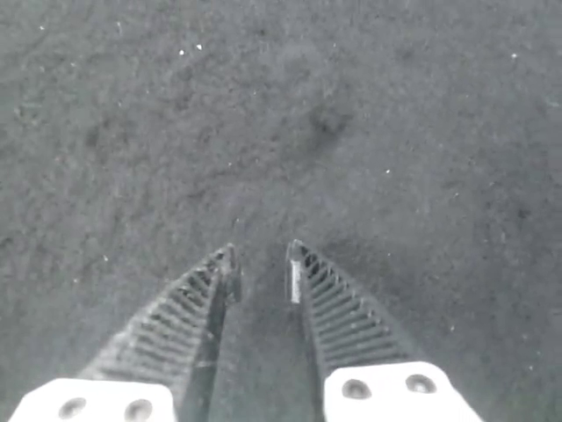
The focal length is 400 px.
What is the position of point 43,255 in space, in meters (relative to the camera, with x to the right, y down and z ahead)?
(-0.080, 0.017, 0.139)

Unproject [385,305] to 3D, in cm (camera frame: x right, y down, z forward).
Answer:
(3.9, 3.6, 14.4)

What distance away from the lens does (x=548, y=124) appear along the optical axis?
15.4 cm

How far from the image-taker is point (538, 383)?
5.68 inches

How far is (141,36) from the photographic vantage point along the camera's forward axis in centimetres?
14.7

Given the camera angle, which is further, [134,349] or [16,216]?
[16,216]

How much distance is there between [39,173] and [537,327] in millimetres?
187

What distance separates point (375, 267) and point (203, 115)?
0.084 meters

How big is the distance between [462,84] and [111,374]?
0.150 m

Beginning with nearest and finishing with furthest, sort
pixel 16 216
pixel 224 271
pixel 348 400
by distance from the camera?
pixel 348 400
pixel 224 271
pixel 16 216

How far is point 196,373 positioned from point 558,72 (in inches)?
6.71

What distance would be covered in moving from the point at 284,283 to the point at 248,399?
0.135 feet

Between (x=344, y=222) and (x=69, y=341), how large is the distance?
0.341 ft

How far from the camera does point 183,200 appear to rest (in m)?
0.143

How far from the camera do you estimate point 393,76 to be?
0.152 meters

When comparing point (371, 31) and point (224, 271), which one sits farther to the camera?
point (371, 31)

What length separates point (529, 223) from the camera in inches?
5.89

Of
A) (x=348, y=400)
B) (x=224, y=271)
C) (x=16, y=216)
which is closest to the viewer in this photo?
(x=348, y=400)

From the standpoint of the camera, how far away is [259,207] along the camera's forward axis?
144 millimetres

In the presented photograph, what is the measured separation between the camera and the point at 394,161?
14.9cm

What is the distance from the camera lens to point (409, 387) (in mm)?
77

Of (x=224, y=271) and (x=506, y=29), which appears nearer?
(x=224, y=271)

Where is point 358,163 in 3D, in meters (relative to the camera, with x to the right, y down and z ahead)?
(0.031, -0.016, 0.148)
